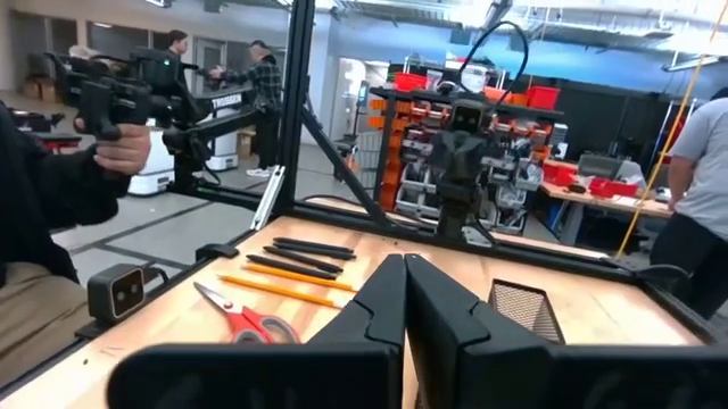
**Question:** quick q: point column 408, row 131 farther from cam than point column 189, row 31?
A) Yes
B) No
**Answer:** B) No

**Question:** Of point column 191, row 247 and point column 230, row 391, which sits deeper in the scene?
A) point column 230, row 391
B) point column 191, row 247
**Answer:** B) point column 191, row 247

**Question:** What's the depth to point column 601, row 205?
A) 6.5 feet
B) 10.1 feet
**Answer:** A) 6.5 feet

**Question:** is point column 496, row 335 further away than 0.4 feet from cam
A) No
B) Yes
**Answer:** A) No

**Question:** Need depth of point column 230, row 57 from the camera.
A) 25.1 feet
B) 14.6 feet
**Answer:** B) 14.6 feet

